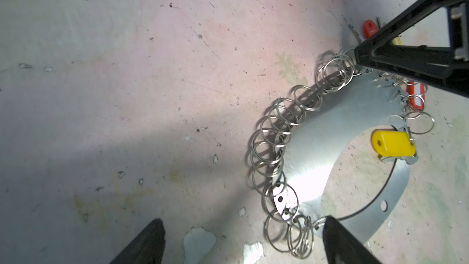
Left or right of the gripper: the yellow-tagged key near (392, 143)?
[A] left
[B] right
Answer: B
Determine if the end effector, advanced 10 cm along its pointing direction, would still be short of the yellow-tagged key near (392, 143).
[A] No
[B] Yes
Answer: A
